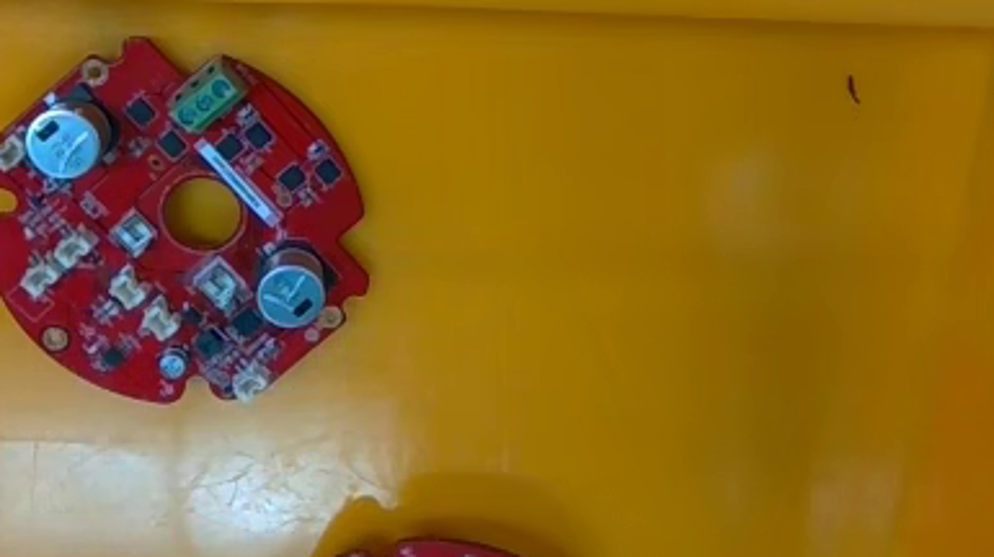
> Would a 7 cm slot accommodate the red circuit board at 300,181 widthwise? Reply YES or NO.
NO
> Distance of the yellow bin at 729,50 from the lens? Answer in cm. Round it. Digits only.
25
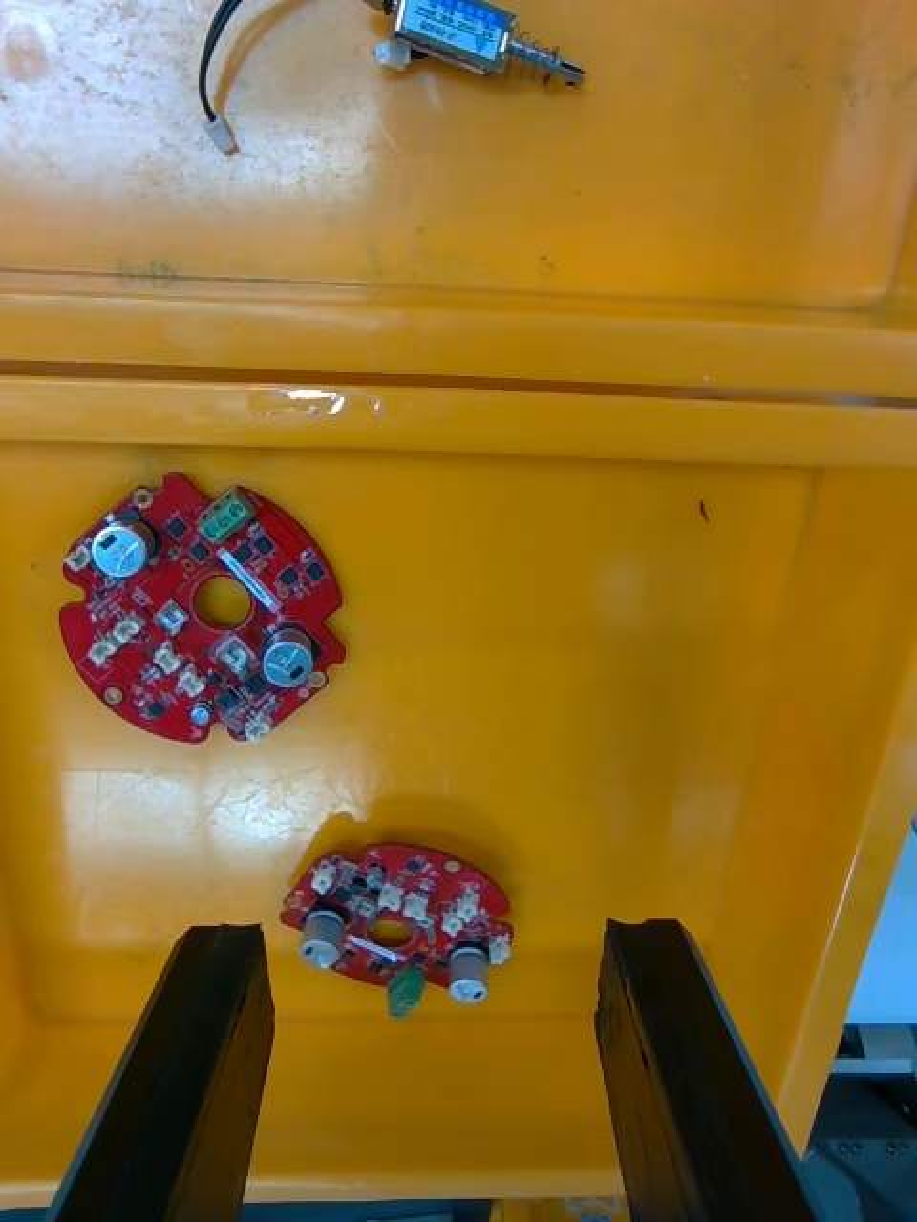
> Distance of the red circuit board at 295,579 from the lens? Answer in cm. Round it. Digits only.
26
